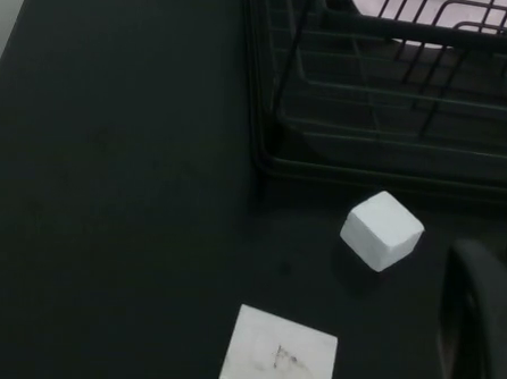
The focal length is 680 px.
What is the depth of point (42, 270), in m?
0.393
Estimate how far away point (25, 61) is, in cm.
53.7
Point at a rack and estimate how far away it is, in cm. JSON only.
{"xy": [451, 118], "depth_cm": 55.8}
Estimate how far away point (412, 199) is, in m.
0.489
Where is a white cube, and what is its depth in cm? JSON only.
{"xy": [380, 230], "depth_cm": 42.2}
